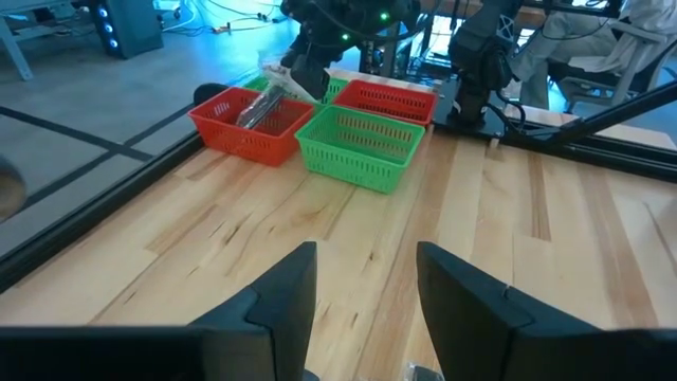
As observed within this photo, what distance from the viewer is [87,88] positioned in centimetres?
257.0

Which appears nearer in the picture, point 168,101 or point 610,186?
point 610,186

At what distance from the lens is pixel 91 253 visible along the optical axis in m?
0.353

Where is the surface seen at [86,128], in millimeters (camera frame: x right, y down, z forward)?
(-1598, -409, 2129)

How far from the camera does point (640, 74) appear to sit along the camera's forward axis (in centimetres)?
154.0

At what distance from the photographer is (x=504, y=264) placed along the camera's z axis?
37.1 centimetres

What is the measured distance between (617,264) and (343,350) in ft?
1.067

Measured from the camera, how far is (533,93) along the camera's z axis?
176.8 cm

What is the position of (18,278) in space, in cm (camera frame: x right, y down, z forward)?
(-30.7, 8.1, 32.3)

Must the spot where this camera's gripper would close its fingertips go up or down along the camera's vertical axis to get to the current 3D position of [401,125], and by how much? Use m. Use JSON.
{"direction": "up", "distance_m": 0.117}

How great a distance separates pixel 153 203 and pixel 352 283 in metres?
0.263

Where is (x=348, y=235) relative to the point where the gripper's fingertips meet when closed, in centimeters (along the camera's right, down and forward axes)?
(-0.1, 2.9, 28.4)

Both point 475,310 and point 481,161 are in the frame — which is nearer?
point 475,310

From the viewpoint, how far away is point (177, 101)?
8.169 feet

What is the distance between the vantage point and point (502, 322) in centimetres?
6.1

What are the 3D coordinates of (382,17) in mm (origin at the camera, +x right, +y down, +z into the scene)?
(50, -211, 408)

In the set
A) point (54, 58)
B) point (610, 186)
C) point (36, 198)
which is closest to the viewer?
point (610, 186)

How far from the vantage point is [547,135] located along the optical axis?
548 mm

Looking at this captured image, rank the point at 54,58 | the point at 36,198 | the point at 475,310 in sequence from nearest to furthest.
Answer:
the point at 475,310 → the point at 36,198 → the point at 54,58

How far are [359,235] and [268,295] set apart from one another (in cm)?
32.9

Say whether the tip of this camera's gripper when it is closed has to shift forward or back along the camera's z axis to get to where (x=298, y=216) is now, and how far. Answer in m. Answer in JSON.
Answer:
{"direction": "forward", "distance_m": 0.303}

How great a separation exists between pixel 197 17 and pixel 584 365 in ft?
15.728

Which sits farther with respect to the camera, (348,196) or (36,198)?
(36,198)

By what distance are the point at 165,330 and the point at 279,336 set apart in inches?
1.16

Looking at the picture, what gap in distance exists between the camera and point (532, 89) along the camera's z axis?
5.796 ft

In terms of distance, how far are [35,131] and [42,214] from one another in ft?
2.867

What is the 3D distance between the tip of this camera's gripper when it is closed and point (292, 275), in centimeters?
3.8
